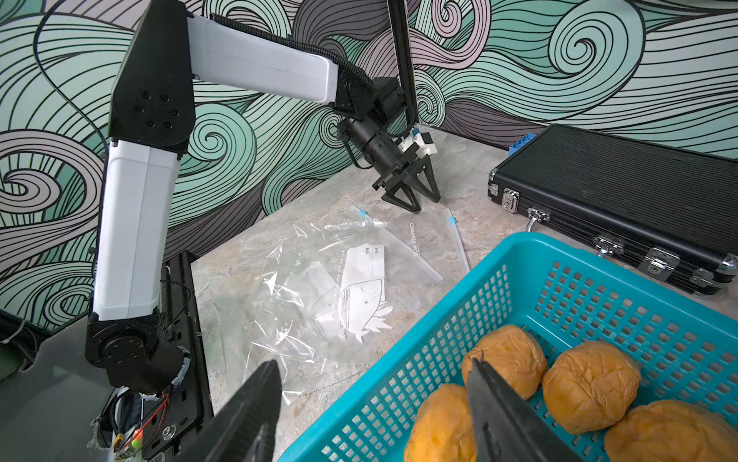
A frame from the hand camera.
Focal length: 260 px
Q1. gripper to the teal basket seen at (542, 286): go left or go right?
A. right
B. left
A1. A.

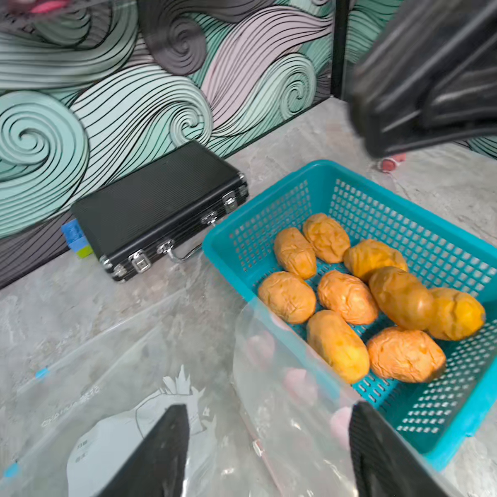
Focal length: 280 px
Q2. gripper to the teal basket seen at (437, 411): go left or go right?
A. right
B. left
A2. A.

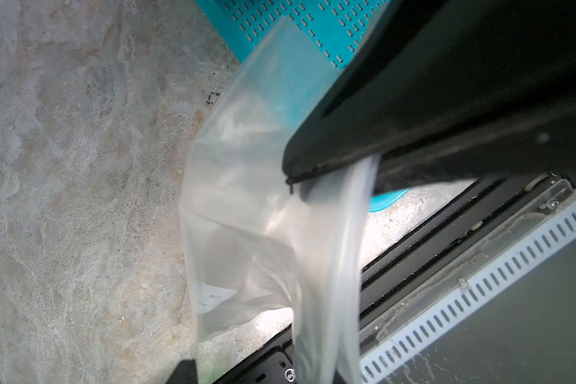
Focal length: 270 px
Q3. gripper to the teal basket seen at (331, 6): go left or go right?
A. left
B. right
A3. B.

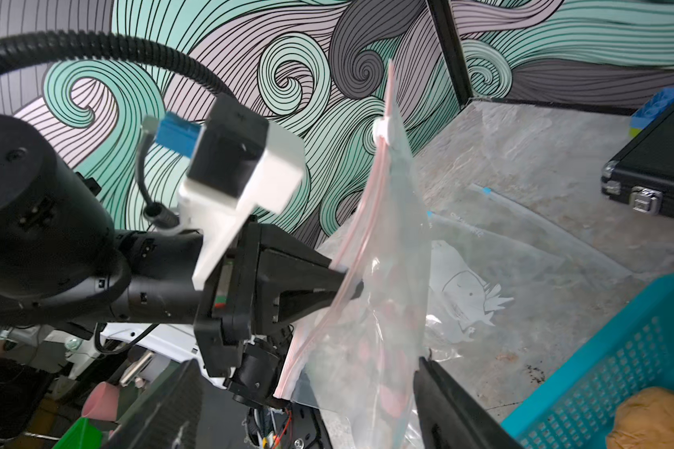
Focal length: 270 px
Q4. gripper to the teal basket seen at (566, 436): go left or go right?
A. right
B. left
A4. A.

